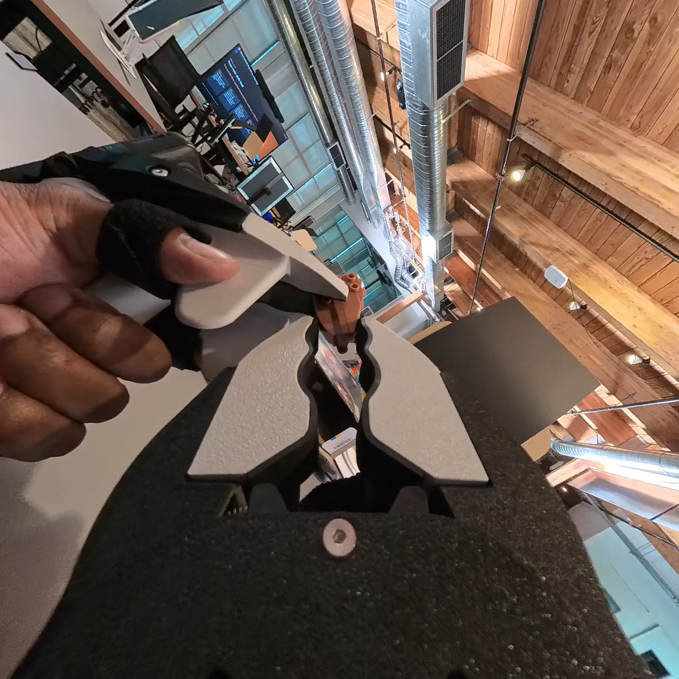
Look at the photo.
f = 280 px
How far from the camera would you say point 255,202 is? 197.6 cm
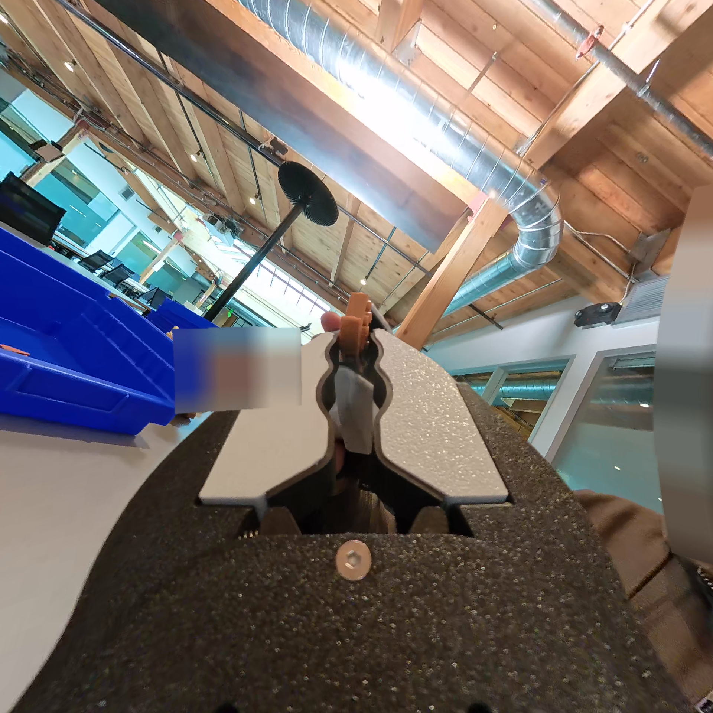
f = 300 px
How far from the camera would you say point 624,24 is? 156.1 cm
